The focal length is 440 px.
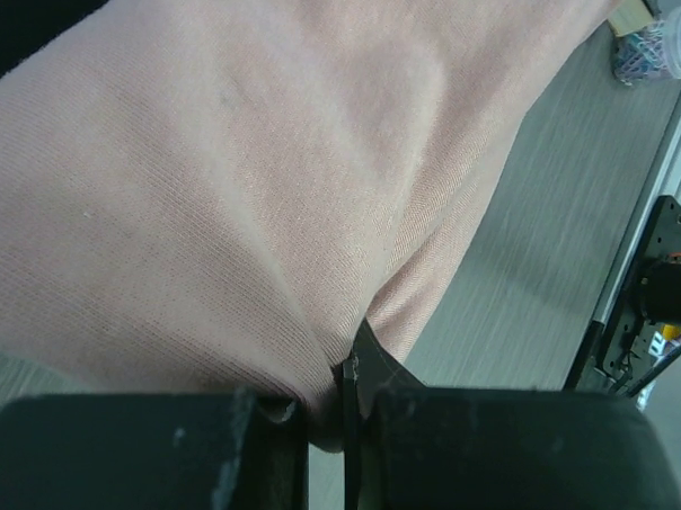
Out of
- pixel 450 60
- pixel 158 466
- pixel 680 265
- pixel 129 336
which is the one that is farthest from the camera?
pixel 680 265

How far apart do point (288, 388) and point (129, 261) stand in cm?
3.8

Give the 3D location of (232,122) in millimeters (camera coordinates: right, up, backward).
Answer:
(-25, 31, -103)

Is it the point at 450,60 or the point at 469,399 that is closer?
the point at 469,399

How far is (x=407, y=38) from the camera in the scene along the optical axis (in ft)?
0.428

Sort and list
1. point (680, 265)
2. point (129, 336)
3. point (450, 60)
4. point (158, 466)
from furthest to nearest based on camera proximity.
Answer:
1. point (680, 265)
2. point (450, 60)
3. point (129, 336)
4. point (158, 466)

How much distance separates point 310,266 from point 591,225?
0.396 metres

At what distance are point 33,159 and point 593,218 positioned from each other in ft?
1.465

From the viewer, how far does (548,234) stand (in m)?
0.387

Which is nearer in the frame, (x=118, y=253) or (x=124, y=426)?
(x=124, y=426)

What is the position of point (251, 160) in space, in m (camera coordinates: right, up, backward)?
(-0.020, 0.022, -0.103)

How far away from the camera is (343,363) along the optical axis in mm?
97

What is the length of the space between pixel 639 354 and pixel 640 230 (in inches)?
5.02

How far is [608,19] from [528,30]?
0.308 m

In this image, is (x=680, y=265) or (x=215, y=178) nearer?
(x=215, y=178)

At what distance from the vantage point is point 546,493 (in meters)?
0.029

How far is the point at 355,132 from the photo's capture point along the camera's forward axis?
0.118 m

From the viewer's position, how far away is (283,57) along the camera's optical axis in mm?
112

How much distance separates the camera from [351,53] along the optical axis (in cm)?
12.3

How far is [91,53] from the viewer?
90mm

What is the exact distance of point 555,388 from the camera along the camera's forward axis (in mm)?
406

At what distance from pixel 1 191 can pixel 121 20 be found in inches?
1.70

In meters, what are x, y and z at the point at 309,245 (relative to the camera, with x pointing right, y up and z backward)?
(-0.007, 0.002, -0.104)
